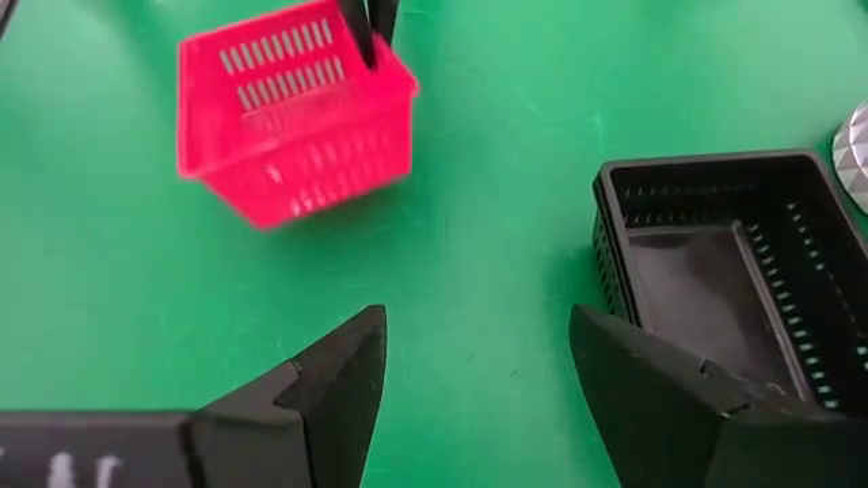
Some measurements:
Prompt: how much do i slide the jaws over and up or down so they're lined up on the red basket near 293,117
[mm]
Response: Left 105 mm, up 34 mm.

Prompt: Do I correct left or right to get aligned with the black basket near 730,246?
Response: Right.

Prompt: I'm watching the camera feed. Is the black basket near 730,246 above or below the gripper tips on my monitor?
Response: Above.

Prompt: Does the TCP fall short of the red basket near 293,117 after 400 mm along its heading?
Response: No.

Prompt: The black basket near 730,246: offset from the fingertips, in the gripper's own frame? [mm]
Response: Right 166 mm, down 36 mm, forward 149 mm.

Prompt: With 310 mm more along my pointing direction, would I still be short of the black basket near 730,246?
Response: No.

